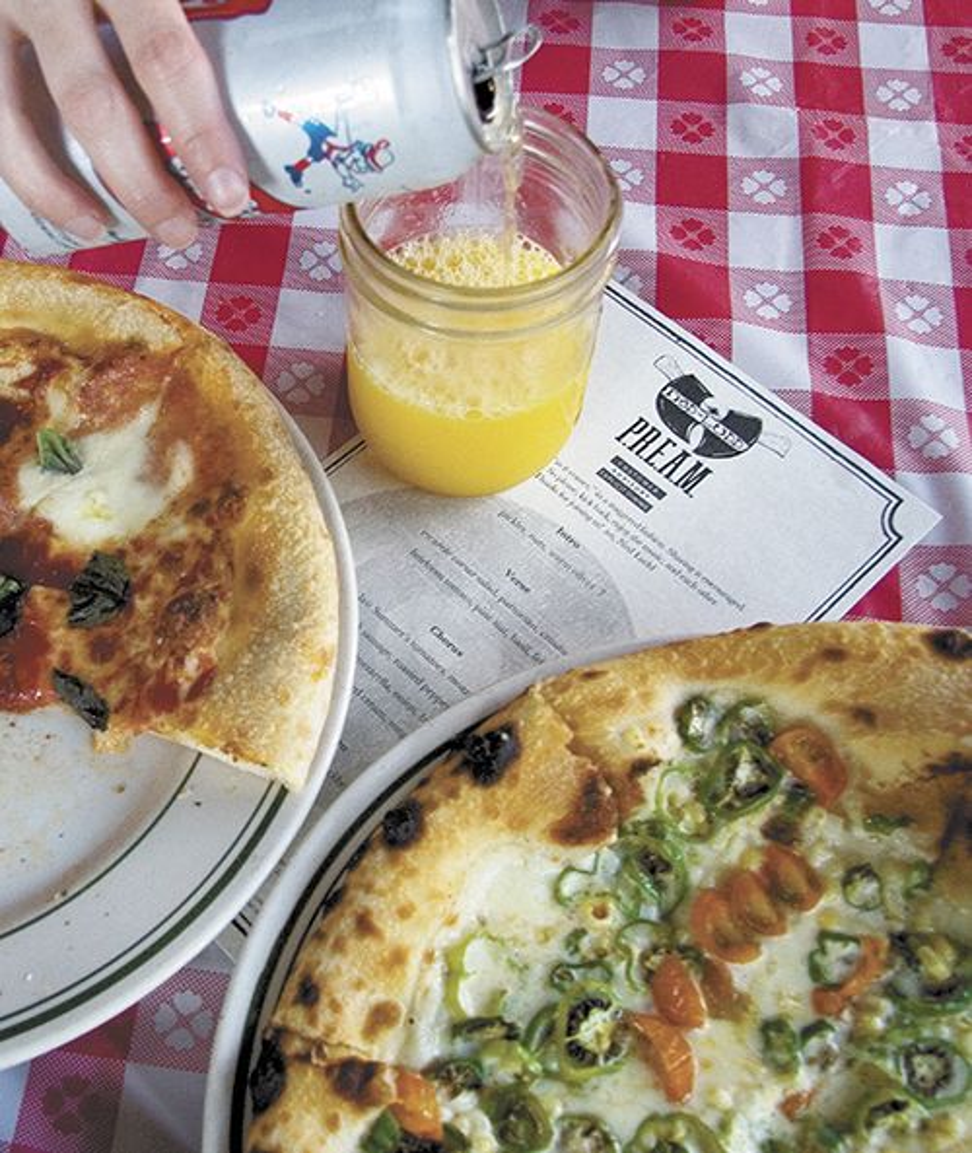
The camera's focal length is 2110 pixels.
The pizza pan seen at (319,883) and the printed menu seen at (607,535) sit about 16.8 cm from each other.
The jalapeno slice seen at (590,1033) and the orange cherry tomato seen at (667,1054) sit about 2.0 cm from each other.
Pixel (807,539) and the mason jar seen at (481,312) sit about 14.4 cm from each other.
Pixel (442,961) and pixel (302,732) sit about 7.0 cm from each other.
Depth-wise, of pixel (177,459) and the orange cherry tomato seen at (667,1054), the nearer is the orange cherry tomato seen at (667,1054).
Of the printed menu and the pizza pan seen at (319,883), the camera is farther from the printed menu.
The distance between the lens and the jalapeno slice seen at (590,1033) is 52.5 cm.
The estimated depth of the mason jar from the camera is 57.9 cm.
